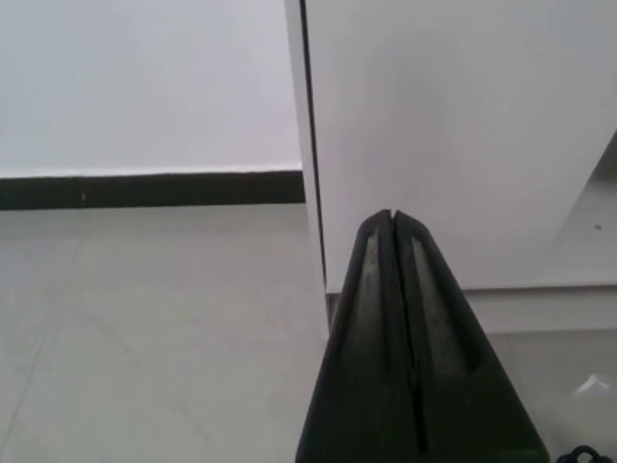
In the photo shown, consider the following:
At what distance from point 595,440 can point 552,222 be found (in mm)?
275

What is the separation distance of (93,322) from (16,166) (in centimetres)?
22.8

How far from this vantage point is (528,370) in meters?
0.527

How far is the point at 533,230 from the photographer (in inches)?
15.42

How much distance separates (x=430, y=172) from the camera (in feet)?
1.119

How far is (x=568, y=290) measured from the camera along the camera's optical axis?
55.6 cm

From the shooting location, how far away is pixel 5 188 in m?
0.663

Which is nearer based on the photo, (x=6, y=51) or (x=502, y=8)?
(x=502, y=8)

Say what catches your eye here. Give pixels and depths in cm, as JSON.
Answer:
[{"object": "pale tiled floor", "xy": [106, 344], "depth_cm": 57.9}]

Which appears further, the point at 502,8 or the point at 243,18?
the point at 243,18

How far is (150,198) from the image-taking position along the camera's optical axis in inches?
26.21

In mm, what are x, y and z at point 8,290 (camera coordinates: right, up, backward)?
(-375, -75, -629)

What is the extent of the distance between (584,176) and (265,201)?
0.422 meters

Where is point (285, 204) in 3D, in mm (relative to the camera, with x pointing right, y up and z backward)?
(-30, 37, -674)

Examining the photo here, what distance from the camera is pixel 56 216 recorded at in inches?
27.14

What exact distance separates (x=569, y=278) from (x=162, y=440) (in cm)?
45.7

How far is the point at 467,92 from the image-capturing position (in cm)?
28.8

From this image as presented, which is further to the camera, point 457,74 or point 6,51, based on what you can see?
point 6,51
